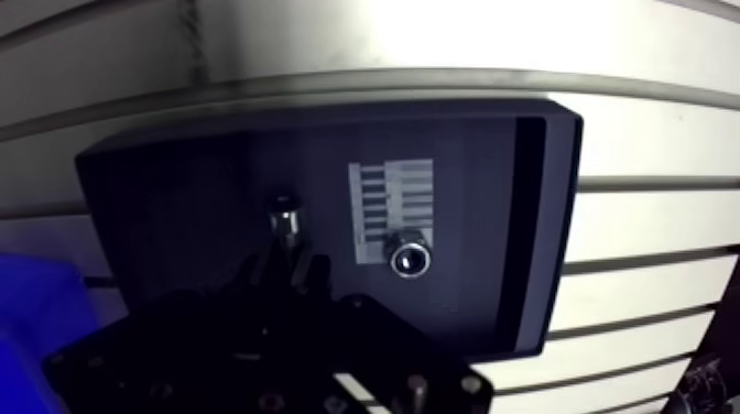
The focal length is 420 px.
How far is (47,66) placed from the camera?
0.156 metres

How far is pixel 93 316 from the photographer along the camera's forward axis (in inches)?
8.79

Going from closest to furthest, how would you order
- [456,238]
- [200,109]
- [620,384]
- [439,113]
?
1. [439,113]
2. [200,109]
3. [456,238]
4. [620,384]

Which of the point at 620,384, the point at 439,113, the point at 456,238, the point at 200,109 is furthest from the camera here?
the point at 620,384

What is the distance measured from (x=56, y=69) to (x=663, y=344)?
1.365ft

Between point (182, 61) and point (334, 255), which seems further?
point (334, 255)

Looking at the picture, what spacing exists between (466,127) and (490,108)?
23 mm

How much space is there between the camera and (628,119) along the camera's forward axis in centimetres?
17.1

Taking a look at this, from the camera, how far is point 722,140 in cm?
17.3

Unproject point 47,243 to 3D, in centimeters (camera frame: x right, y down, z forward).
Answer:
(-19.4, 1.6, 20.4)

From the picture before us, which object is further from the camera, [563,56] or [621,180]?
[621,180]

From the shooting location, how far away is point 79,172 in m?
0.150

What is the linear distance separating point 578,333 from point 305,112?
20.9cm

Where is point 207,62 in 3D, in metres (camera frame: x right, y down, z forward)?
(-0.067, -0.066, 0.161)

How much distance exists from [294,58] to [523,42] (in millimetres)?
96

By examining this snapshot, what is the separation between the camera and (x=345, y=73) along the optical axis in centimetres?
16.8

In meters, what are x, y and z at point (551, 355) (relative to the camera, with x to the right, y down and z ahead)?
(0.119, 0.087, 0.242)

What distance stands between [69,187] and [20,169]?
0.133 feet

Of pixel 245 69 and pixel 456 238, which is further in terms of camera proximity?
pixel 456 238

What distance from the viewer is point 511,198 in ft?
0.603

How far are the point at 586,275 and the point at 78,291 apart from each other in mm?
297

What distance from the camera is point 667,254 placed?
21.3 cm

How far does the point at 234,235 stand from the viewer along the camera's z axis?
0.193 meters
